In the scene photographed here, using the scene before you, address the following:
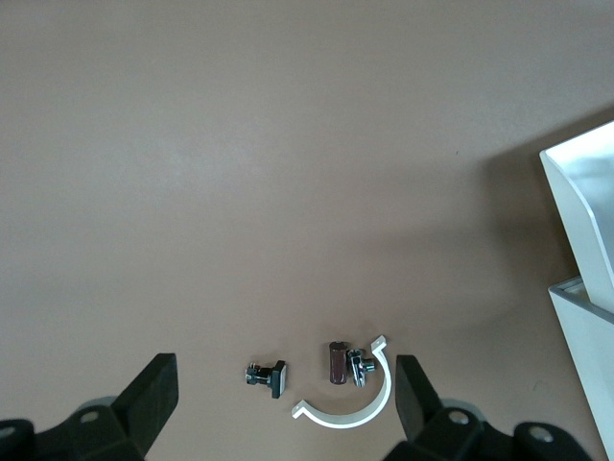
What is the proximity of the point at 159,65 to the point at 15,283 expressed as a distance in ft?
1.390

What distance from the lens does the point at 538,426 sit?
98mm

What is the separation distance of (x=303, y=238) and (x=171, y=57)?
0.328 meters

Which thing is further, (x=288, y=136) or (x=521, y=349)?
(x=521, y=349)

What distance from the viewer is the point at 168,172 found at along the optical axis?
56.5cm

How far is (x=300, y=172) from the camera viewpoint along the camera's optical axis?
56.0 centimetres

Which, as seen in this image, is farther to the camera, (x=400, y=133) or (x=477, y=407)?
(x=477, y=407)

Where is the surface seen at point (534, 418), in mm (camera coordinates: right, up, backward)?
(378, -309, -620)

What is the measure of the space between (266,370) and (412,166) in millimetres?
397

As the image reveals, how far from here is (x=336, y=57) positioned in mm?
529

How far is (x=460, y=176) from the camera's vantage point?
0.554 metres

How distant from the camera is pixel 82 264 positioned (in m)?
0.595

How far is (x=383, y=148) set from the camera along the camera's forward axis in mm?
550

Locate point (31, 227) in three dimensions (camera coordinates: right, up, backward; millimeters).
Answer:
(-443, 12, -585)

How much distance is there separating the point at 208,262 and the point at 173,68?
0.293m

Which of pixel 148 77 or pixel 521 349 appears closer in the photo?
pixel 148 77

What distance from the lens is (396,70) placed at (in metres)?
0.530

